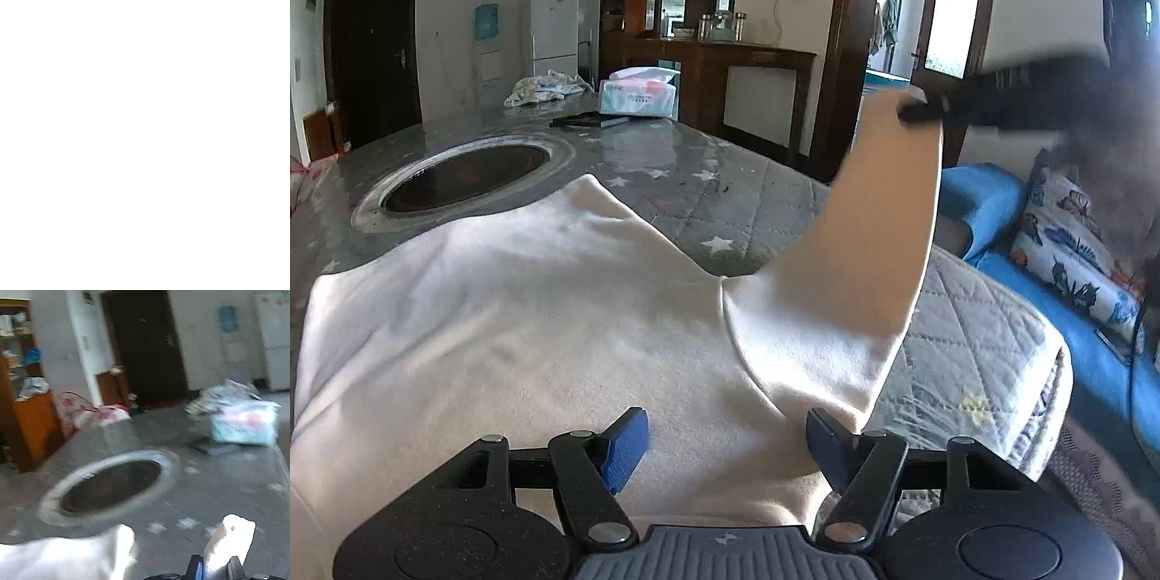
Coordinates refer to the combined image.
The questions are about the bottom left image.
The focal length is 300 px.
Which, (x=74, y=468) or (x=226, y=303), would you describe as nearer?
(x=74, y=468)

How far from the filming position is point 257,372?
164.59 inches

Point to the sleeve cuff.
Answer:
(232, 539)

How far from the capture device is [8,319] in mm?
3439

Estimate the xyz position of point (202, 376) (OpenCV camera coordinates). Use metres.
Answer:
(0.828, -0.891, 4.471)

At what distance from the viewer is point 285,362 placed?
3693 mm

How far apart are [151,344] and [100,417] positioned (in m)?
1.835

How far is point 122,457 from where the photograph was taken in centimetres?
77.7

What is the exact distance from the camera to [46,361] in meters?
3.977

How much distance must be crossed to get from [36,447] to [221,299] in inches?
126.75

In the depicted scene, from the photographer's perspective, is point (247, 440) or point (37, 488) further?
point (37, 488)

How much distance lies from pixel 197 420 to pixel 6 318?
138.65 inches

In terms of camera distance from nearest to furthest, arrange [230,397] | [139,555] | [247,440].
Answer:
1. [139,555]
2. [247,440]
3. [230,397]

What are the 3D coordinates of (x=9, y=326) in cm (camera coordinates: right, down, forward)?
(-179.0, -142.8, 346.7)

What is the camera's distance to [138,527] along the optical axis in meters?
0.434

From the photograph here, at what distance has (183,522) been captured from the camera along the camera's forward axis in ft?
1.350

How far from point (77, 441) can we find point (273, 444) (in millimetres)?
734

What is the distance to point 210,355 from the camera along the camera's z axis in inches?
170.79
